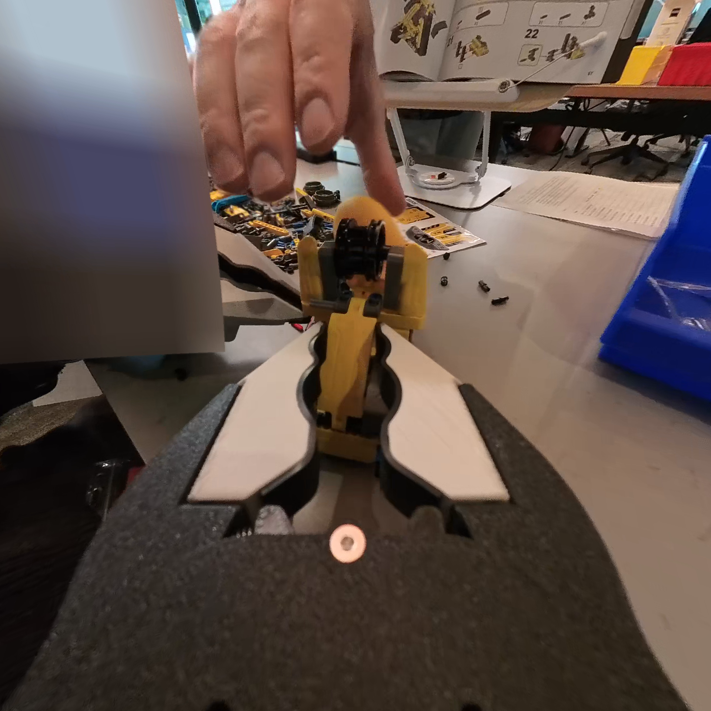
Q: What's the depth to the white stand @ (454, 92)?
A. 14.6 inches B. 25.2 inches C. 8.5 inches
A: A
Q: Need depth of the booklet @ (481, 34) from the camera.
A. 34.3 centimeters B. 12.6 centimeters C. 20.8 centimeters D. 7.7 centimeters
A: A
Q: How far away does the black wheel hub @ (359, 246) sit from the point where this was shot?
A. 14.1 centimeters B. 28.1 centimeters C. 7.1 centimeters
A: A
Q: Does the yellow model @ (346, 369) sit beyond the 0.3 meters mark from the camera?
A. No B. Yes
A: A
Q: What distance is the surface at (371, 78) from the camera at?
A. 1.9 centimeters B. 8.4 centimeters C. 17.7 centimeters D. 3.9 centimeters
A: C
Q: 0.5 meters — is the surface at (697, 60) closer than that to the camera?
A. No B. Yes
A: A
